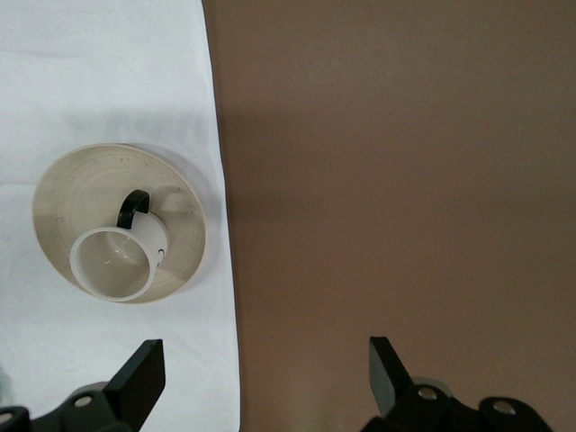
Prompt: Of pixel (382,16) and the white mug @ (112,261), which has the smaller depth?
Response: pixel (382,16)

